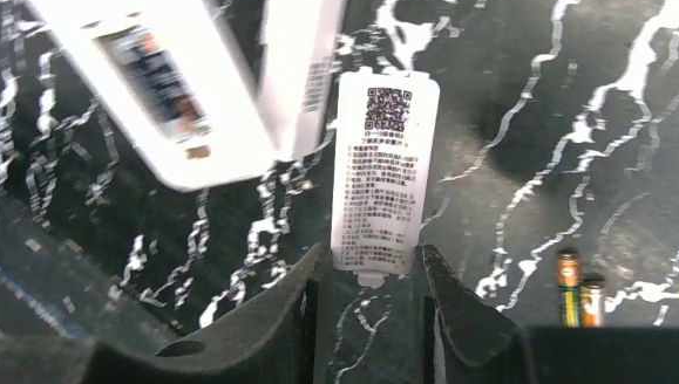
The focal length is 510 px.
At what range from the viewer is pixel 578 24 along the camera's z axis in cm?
20.2

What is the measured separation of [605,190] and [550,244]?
0.036 meters

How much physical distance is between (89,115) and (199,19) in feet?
0.662

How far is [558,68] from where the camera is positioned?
0.690ft

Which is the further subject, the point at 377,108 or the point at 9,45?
the point at 9,45

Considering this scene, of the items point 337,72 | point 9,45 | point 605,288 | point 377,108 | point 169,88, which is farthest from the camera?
point 9,45

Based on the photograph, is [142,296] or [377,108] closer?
[377,108]

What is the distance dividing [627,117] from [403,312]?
0.150 meters

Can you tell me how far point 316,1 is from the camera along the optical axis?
0.222 metres

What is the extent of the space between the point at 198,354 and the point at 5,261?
427 mm

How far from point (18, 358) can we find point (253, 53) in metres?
0.254

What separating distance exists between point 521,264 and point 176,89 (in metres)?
0.171

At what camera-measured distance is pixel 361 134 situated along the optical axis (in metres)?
0.125

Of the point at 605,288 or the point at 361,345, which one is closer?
the point at 605,288

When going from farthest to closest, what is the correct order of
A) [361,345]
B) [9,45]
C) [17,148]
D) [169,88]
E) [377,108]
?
[17,148] > [9,45] > [361,345] > [169,88] > [377,108]

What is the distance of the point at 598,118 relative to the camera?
0.208 meters

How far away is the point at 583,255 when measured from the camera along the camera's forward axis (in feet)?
0.742

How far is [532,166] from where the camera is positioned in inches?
8.89

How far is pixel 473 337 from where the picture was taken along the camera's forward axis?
0.076 meters

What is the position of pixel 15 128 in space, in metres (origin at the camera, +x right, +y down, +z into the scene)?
(-0.218, -0.043, 0.371)

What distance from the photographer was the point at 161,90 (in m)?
0.180

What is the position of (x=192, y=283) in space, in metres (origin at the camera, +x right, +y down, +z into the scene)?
(-0.093, 0.059, 0.339)

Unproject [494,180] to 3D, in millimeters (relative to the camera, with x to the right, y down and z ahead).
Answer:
(74, -5, 235)
